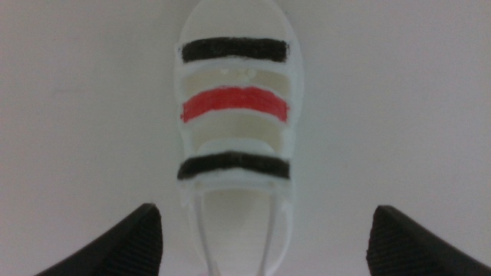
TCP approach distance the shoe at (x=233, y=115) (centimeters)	3.2
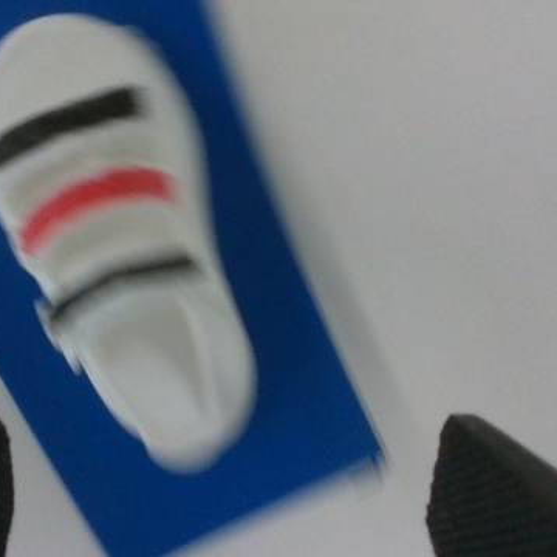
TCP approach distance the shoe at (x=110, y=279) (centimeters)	7.6
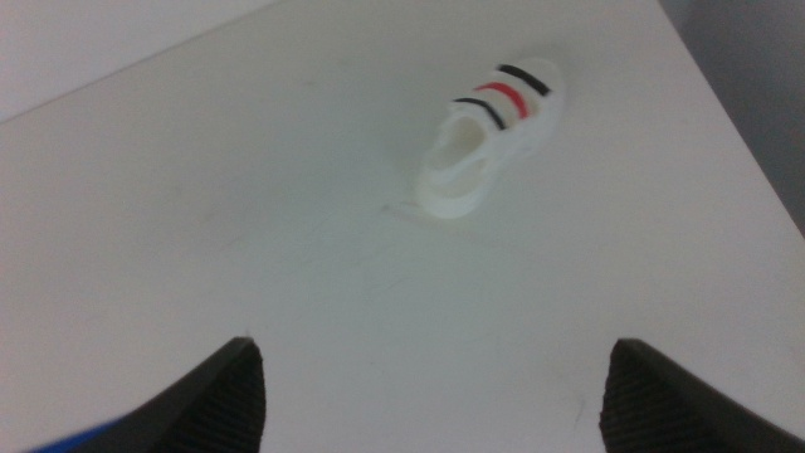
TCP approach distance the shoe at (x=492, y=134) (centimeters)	24.5
